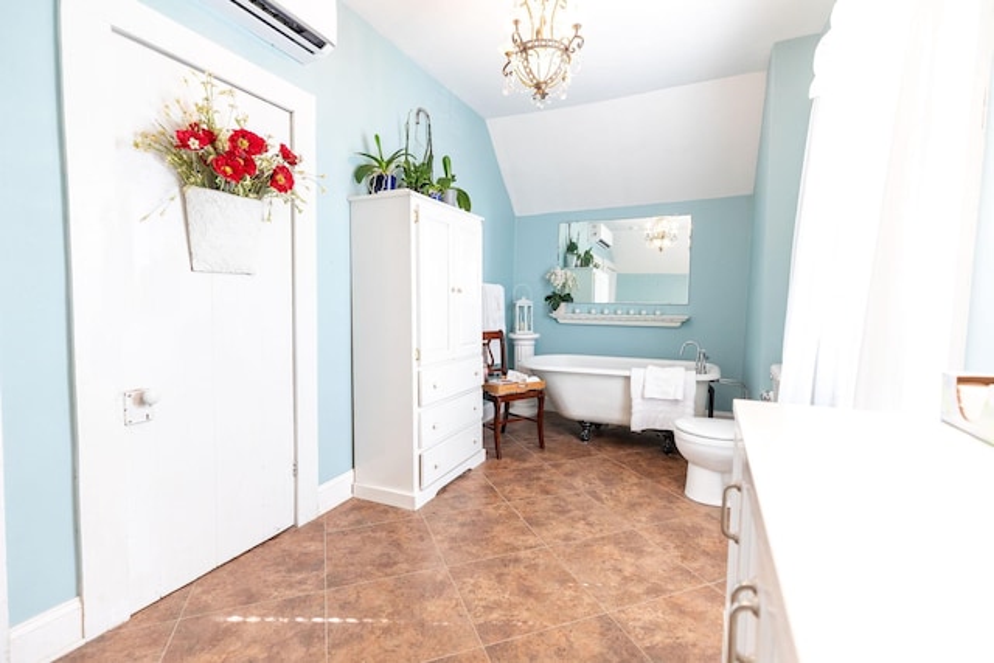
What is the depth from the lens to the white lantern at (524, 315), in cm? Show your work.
Edges: (523, 297), (523, 334)
Real span across the view ≈ 37.7 cm
Apparent span = 334 - 297 = 37 px
Focal length ≈ 470 px
Depth = focal length · real span / apparent span = 470 · 37.7 / 37 = 478.9 cm
